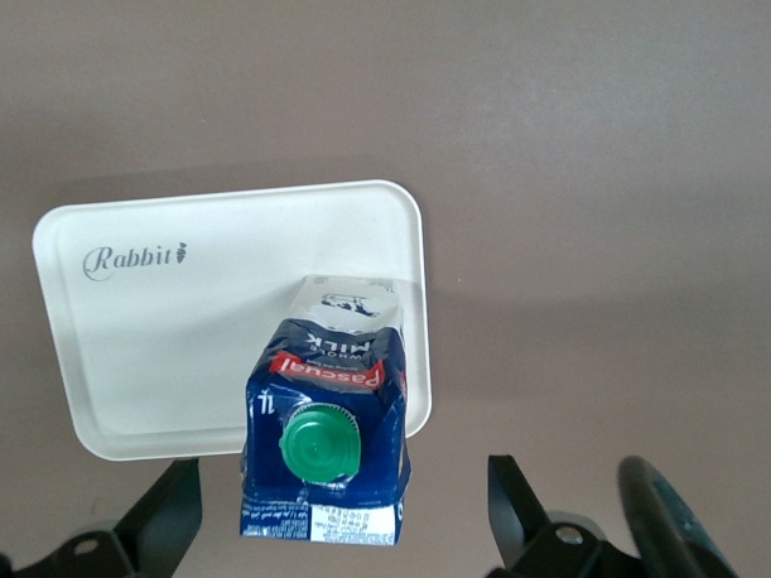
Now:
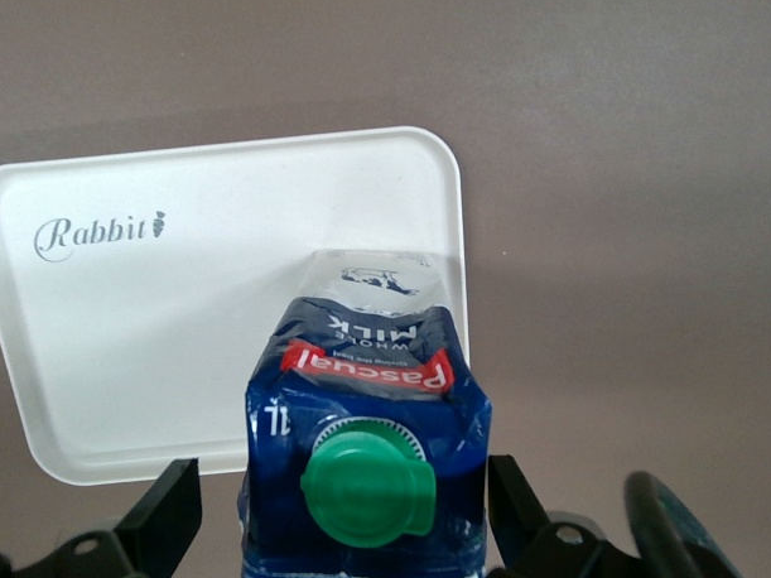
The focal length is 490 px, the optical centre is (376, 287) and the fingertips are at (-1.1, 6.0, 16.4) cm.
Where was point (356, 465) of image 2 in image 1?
[313, 433]
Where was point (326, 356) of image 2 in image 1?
[301, 363]
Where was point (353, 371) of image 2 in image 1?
[319, 374]
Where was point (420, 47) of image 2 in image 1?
[391, 116]
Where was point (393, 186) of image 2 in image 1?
[368, 225]
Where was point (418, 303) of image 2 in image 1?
[376, 323]
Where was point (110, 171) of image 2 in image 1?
[144, 210]
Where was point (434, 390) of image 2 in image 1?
[371, 387]
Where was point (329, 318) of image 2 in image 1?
[307, 335]
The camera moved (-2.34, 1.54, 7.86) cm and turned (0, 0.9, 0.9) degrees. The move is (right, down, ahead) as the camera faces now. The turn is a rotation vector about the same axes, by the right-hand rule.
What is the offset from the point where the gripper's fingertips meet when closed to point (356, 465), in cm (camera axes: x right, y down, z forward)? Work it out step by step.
Match in image 1: (313, 433)
Lens distortion: small
Without the rotation = (313, 433) rotated by (0, -0.9, -0.9) degrees = (307, 434)
Shift in x = 307 - 356 = -49 px
Pixels from centre = 307 - 376 = -69 px
Depth = (focal length * move right - pixels from centre * move ahead) / shift = (490 * (-2.34) - (-69) * 7.86) / (-49) = (-1146.6 - (-542.34)) / (-49) = -604.26 / (-49) = 12.3 cm
Right of the camera = (x - centre x) * depth / focal length = (356 - 376) * 12.3 / 490 = -0.5 cm
Down from the camera = (y - centre y) * depth / focal length = (465 - 287) * 12.3 / 490 = 4.5 cm
Offset = (right, down, depth) - fingertips = (-0.5, 4.5, 12.3) - (-1.1, 6.0, 16.4) = (0.6, -1.5, -4.1) cm
Between the fingers? no
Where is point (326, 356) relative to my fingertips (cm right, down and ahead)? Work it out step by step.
Match in image 1: (301, 363)
Lens distortion: small
Without the rotation = (301, 363) rotated by (0, -0.9, -0.9) degrees = (294, 364)
Shift in x = 294 - 326 = -32 px
Pixels from centre = 294 - 376 = -82 px
Depth = (focal length * move right - pixels from centre * move ahead) / shift = (490 * (-2.34) - (-82) * 7.86) / (-32) = (-1146.6 - (-644.52)) / (-32) = -502.08 / (-32) = 15.7 cm
Right of the camera = (x - centre x) * depth / focal length = (326 - 376) * 15.7 / 490 = -1.6 cm
Down from the camera = (y - centre y) * depth / focal length = (356 - 287) * 15.7 / 490 = 2.2 cm
Offset = (right, down, depth) - fingertips = (-1.6, 2.2, 15.7) - (-1.1, 6.0, 16.4) = (-0.5, -3.8, -0.7) cm
Between the fingers? no
